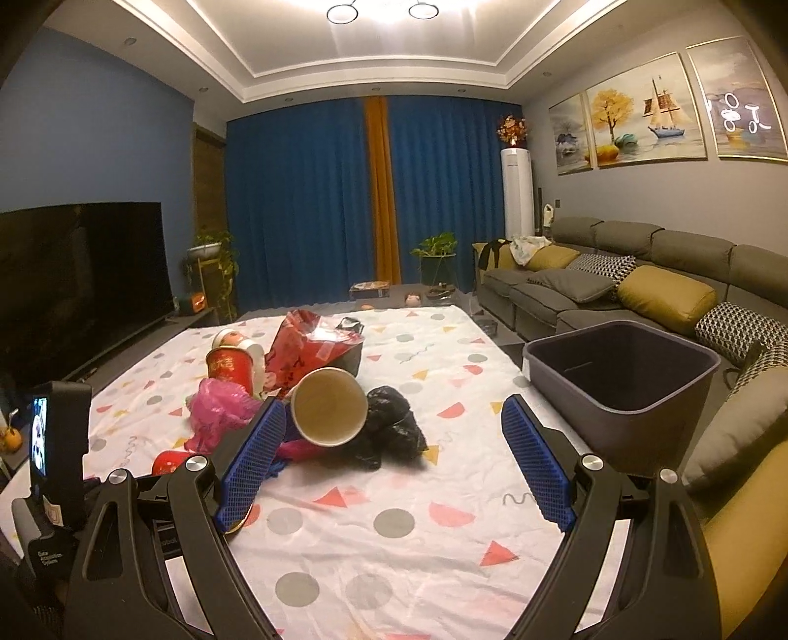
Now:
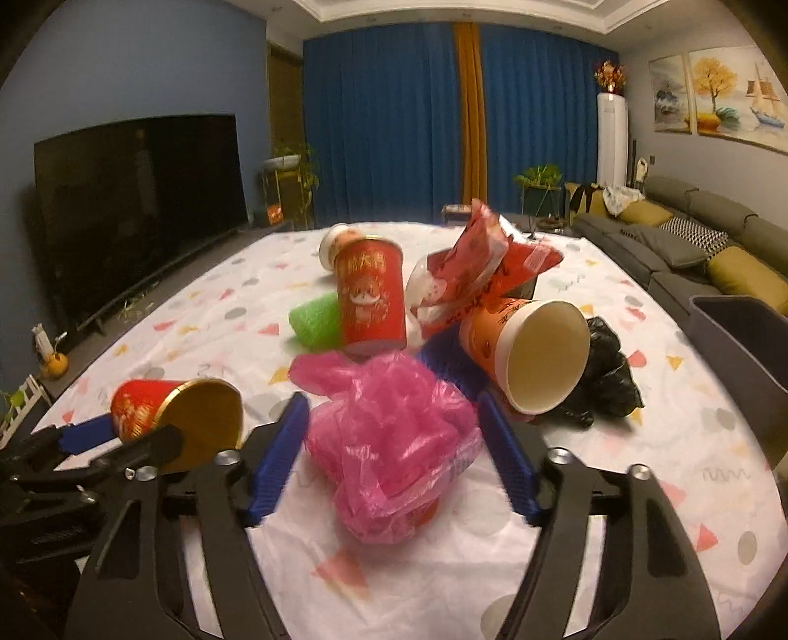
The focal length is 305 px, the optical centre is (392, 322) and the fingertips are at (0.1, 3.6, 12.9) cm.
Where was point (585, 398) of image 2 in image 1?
[373, 446]
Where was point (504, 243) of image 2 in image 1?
[301, 344]
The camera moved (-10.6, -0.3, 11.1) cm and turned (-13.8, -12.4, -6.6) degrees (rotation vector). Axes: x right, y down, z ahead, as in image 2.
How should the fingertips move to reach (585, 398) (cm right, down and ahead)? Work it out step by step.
In image 1: (373, 446)
Lens distortion: too large to triangulate
Depth by eye ≈ 18.5 cm
Right of the camera ≈ 14.0 cm
Down from the camera ≈ 5.6 cm
From the fingertips = (right, down, depth) − fingertips = (14.0, 5.6, 18.5) − (0.1, 3.6, 12.9) = (13.9, 2.0, 5.6) cm
Between the fingers? no
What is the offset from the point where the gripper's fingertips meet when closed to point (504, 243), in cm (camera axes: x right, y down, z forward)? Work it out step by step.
In image 1: (301, 344)
Lens distortion: too large to triangulate
Depth by eye ≈ 21.3 cm
Right of the camera ≈ 8.4 cm
Down from the camera ≈ -5.9 cm
From the fingertips = (right, down, depth) − fingertips = (8.4, -5.9, 21.3) − (0.1, 3.6, 12.9) = (8.3, -9.5, 8.4) cm
Between the fingers? no
